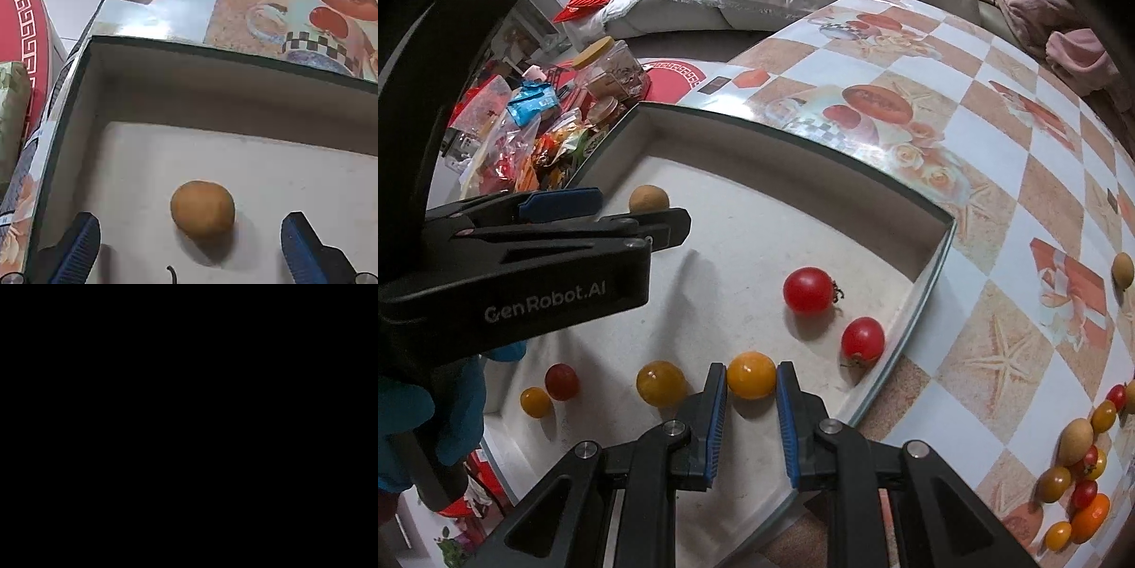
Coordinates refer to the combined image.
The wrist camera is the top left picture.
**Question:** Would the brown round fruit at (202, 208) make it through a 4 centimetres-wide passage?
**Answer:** yes

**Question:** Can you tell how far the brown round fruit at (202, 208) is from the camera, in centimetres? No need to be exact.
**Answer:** 12 centimetres

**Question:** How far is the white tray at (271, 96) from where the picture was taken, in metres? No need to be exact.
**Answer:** 0.14 metres

